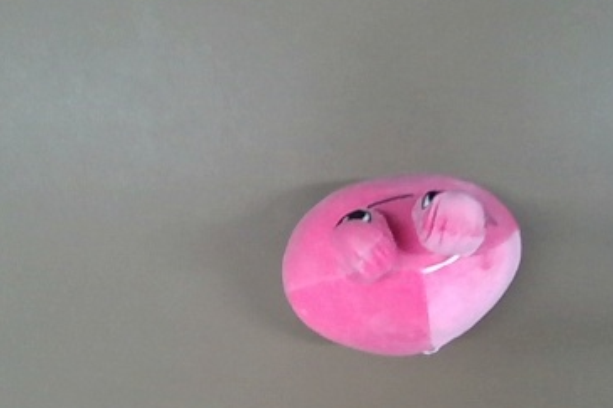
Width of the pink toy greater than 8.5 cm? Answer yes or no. Yes.
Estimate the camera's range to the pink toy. ~45.4 cm.
